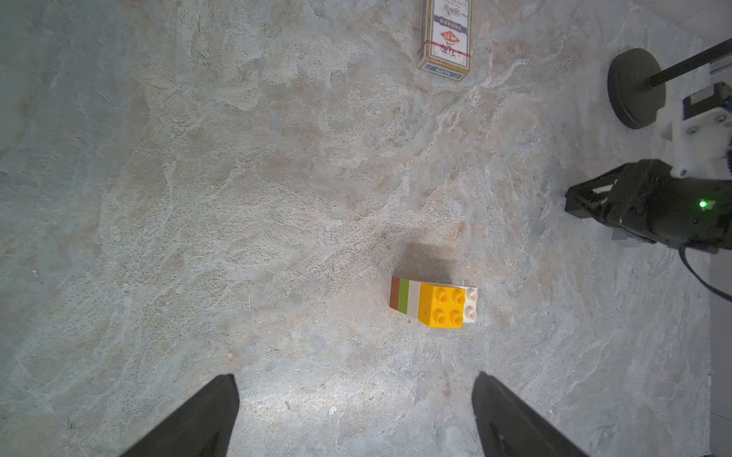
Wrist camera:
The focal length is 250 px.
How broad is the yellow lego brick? About 0.036 metres across.
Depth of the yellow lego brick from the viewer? Somewhere near 0.204 metres.
